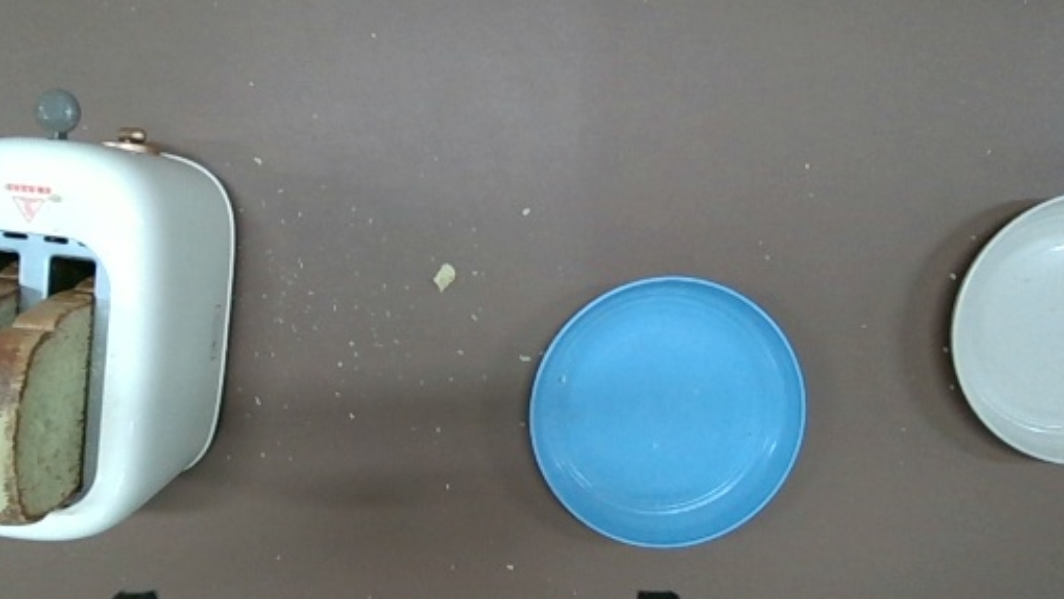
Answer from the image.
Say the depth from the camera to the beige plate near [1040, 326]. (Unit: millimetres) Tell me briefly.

The depth of the beige plate near [1040, 326] is 583 mm.

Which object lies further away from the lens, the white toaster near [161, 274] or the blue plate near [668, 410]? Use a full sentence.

For the white toaster near [161, 274] versus the blue plate near [668, 410], the deeper object is the blue plate.

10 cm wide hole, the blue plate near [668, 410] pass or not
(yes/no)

No.

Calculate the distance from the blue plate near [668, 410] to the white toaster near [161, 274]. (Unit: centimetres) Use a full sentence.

Measured in 3D, the distance from the blue plate near [668, 410] to the white toaster near [161, 274] is 36.7 cm.

